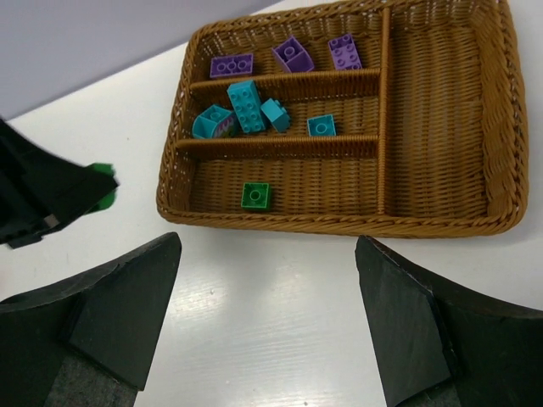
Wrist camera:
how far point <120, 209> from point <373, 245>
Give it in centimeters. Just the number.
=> 46.2
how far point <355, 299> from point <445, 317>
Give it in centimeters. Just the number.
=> 31.4
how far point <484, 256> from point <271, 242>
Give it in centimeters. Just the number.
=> 23.4
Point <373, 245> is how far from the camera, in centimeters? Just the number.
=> 12.6
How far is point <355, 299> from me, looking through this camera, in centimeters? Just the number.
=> 36.8
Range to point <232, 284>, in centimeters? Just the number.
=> 41.5
